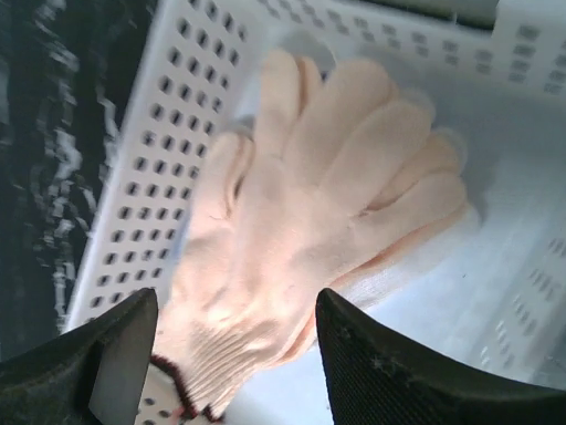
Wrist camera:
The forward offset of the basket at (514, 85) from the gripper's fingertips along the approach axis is 103 mm.
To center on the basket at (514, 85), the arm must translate right.
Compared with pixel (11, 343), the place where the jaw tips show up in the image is higher.
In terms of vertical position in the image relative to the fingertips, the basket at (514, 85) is further up.
